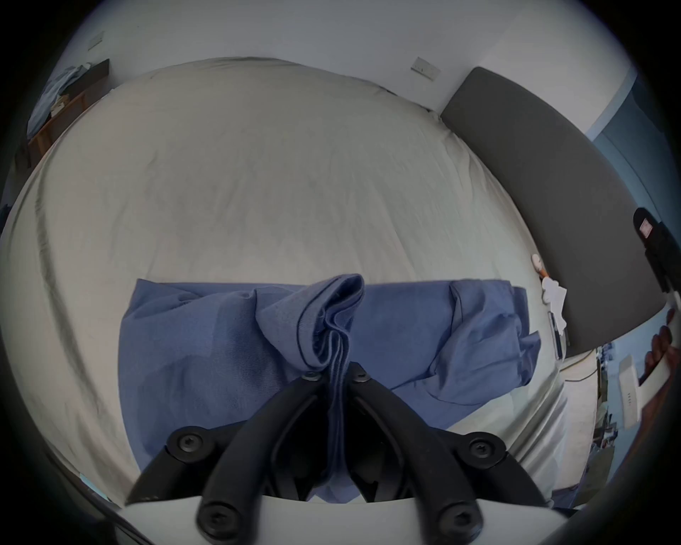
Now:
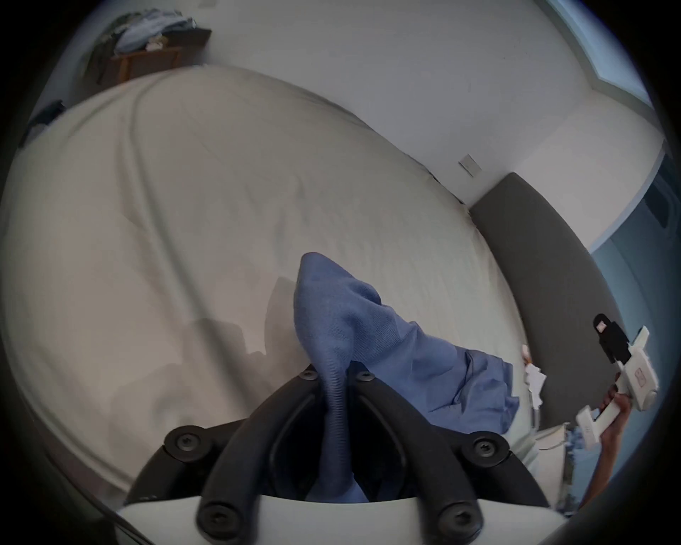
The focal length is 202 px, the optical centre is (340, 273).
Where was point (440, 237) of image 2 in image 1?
[380, 138]
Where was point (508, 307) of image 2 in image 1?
[506, 212]
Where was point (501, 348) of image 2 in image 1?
[503, 263]
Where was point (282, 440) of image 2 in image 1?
on the gripper
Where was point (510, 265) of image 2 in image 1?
[500, 164]
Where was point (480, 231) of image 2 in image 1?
[457, 135]
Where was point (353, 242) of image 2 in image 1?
[199, 181]
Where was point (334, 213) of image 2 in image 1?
[184, 161]
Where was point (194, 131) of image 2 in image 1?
[80, 163]
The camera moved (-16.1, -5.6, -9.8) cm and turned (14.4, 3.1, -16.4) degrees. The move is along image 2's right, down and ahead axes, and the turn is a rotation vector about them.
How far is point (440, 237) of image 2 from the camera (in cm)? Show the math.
Match in image 1: (380, 138)
Lens distortion: too large to triangulate
Depth by eye ~ 54.0 cm
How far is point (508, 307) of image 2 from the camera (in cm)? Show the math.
Match in image 1: (506, 212)
Lens distortion: too large to triangulate
Depth by eye ~ 65.2 cm
